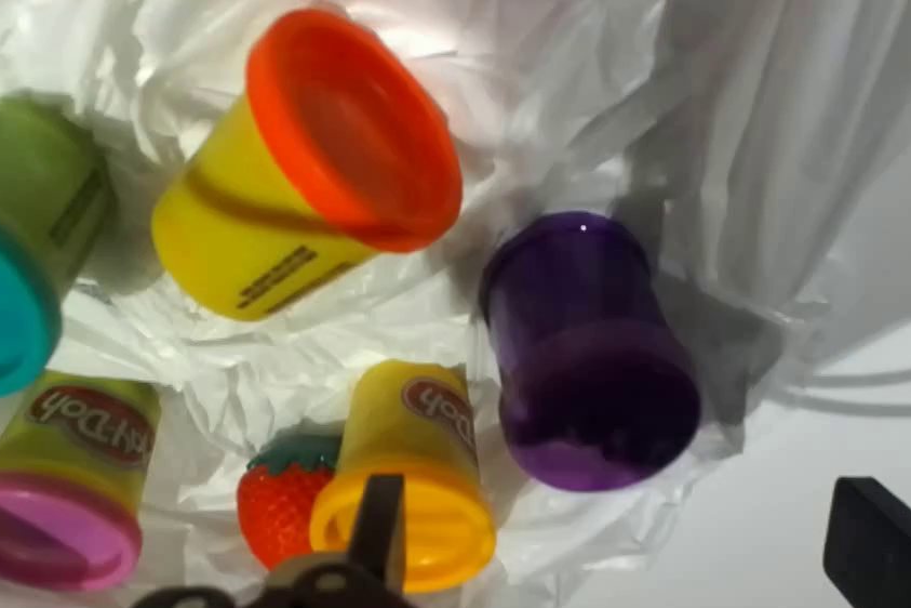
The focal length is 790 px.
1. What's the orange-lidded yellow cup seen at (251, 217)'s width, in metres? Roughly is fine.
0.05 metres.
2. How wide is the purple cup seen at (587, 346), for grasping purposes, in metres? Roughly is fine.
0.04 metres.
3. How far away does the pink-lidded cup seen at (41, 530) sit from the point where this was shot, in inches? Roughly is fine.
8 inches.
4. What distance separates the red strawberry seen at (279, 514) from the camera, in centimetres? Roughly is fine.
23 centimetres.
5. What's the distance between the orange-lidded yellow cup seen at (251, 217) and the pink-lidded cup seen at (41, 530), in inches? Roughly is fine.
5 inches.
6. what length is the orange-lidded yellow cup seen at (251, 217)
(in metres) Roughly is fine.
0.06 metres.
